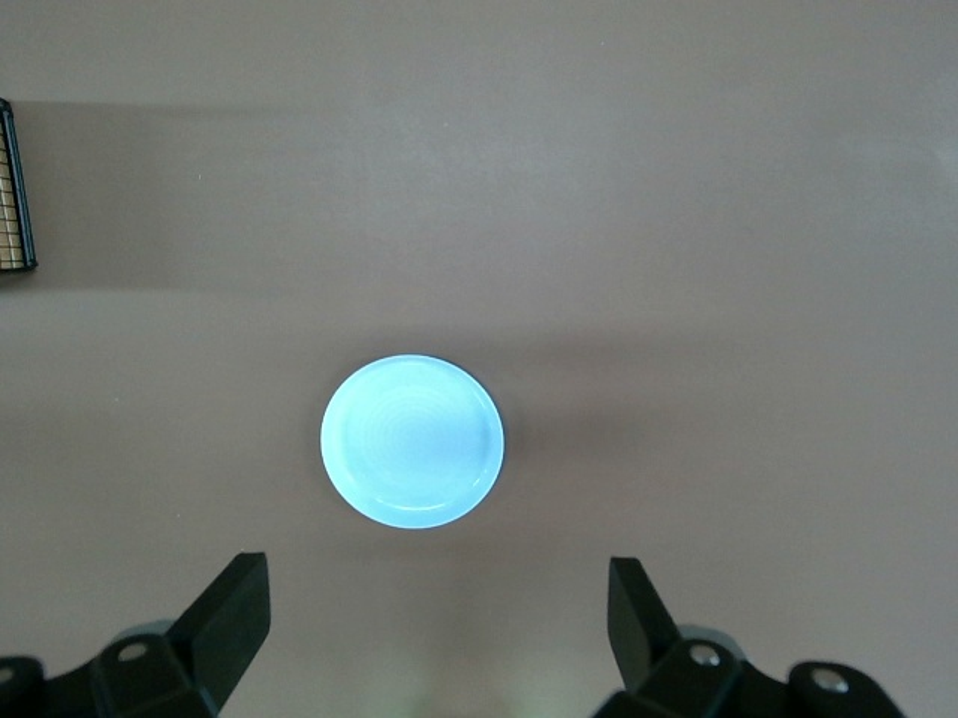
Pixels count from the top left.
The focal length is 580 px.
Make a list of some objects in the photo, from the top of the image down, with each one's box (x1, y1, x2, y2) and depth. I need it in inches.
1. black wire mesh basket: [0, 99, 37, 272]; 21.8 in
2. light blue plate: [320, 355, 504, 528]; 23.7 in

